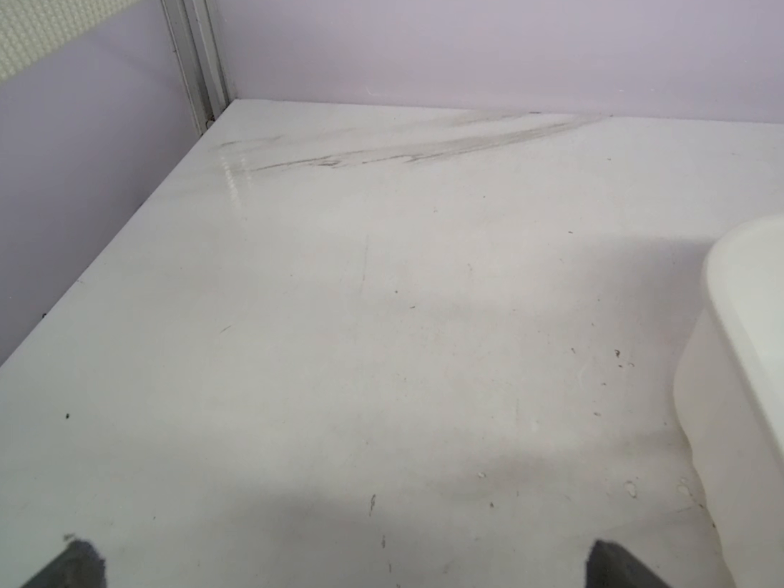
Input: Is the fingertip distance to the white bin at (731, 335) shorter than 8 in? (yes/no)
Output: Yes.
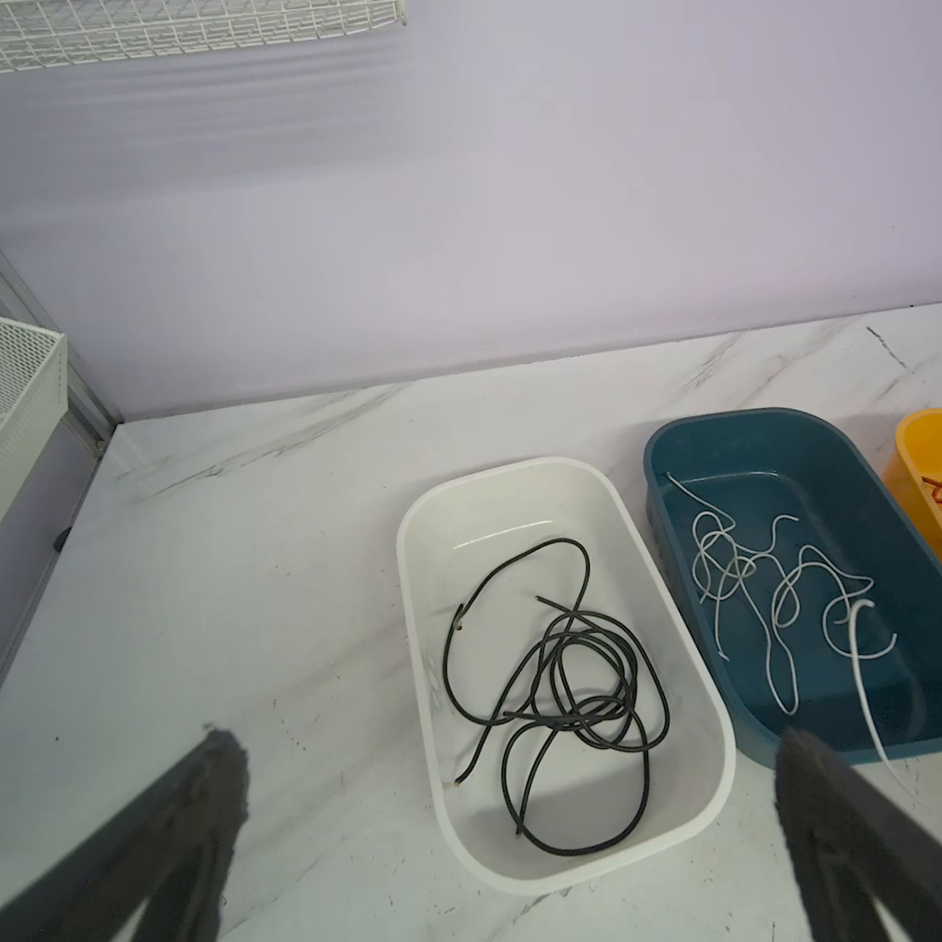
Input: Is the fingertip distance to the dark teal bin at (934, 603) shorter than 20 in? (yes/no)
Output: Yes.
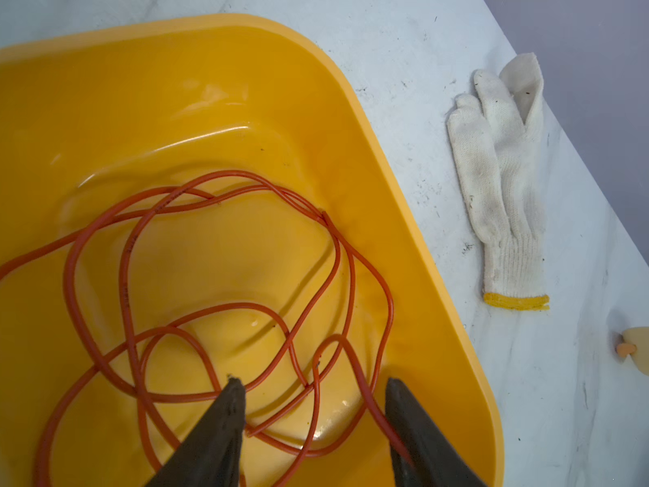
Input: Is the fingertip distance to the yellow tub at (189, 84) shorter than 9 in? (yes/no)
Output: Yes.
